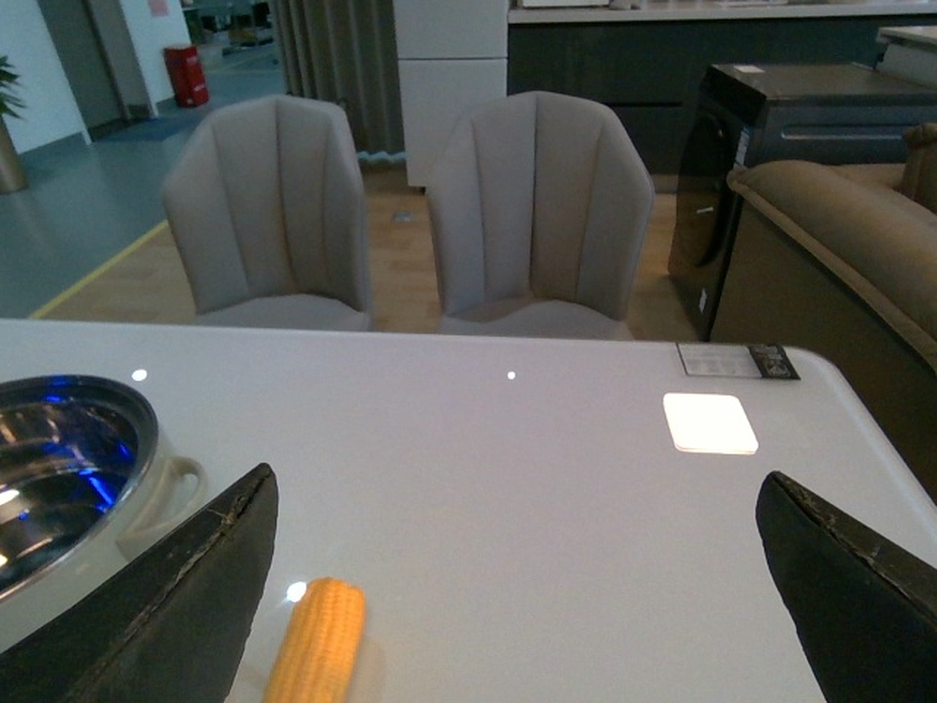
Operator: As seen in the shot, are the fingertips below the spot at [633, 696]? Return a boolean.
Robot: False
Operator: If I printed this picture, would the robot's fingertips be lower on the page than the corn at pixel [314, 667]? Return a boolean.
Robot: False
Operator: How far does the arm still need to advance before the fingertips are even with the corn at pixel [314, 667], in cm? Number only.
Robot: 13.9
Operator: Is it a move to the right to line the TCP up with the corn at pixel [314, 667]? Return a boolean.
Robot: False
